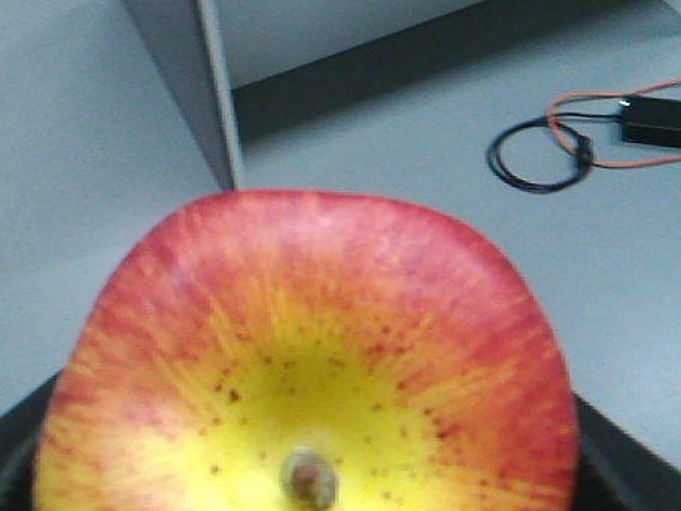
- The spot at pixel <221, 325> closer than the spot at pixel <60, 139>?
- yes
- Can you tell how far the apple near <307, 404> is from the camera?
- roughly 0.09 meters
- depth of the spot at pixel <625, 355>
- roughly 1.24 meters
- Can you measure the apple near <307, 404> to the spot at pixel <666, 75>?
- roughly 1.72 meters
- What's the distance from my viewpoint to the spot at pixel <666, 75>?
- roughly 1.60 meters
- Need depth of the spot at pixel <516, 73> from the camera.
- roughly 1.60 meters
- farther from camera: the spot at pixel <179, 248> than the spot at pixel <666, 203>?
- no
